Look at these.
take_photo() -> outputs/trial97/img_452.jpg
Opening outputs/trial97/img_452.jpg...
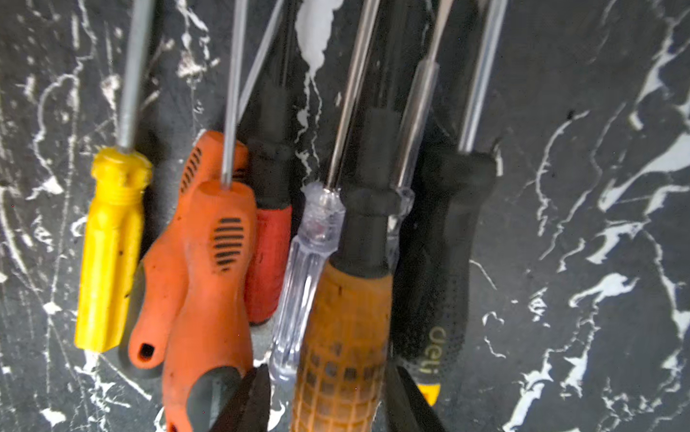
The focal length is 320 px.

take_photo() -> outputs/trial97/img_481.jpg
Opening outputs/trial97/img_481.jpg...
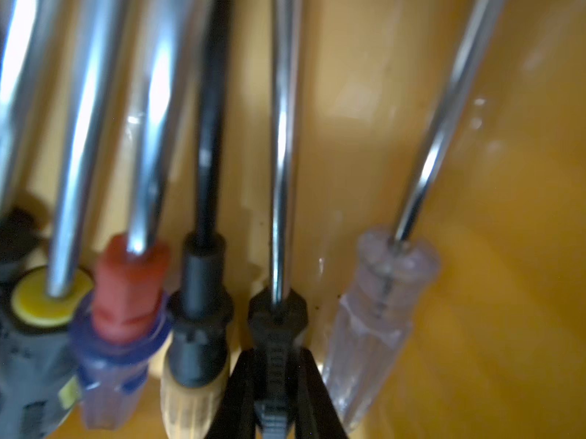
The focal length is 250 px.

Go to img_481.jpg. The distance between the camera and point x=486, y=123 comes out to 60 mm.
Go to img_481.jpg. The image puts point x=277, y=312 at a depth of 78 mm.
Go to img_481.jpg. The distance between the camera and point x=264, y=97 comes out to 63 mm.
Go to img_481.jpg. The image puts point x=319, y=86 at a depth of 62 mm.
